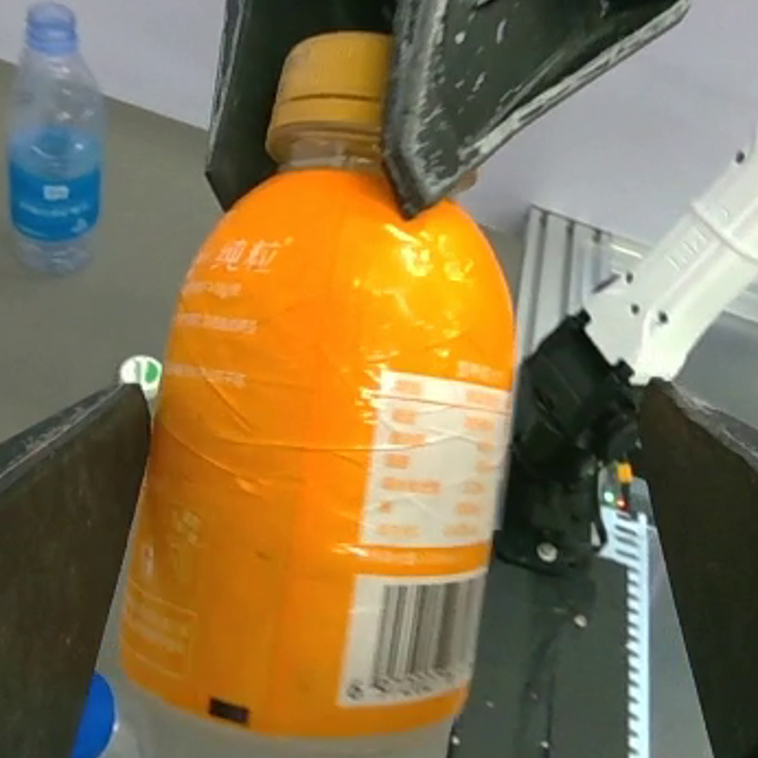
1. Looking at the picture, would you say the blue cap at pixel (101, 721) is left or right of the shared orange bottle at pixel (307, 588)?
left
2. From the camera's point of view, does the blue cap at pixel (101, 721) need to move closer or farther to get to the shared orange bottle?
closer
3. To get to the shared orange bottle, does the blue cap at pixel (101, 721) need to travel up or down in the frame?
up
